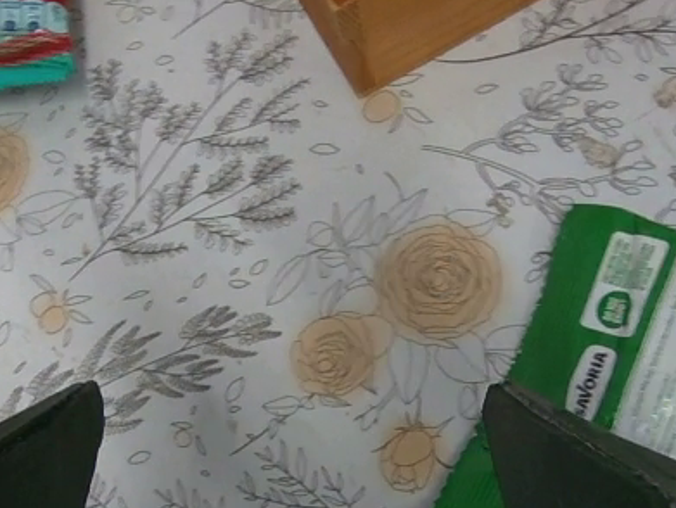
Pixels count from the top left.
the camera and pixel 370,453 less than 0.38 m apart?
(a) Yes
(b) No
Answer: (a) Yes
the camera and pixel 89,161 less than 0.4 m apart?
(a) Yes
(b) No
Answer: (a) Yes
the camera and pixel 426,425 less than 0.5 m apart?
(a) No
(b) Yes
Answer: (b) Yes
the camera and pixel 388,463 less than 0.4 m apart?
(a) No
(b) Yes
Answer: (b) Yes
the camera and pixel 602,334 less than 0.3 m apart?
(a) No
(b) Yes
Answer: (b) Yes
the camera and pixel 44,225 less than 0.4 m apart?
(a) No
(b) Yes
Answer: (b) Yes
How much distance separates the camera from pixel 408,363?
(a) 0.21 m
(b) 0.06 m
(c) 0.11 m
(d) 0.03 m
Answer: (a) 0.21 m
What is the Euclidean distance between pixel 408,363 and pixel 44,225?
(a) 0.42 m
(b) 0.72 m
(c) 0.25 m
(d) 0.15 m
Answer: (d) 0.15 m
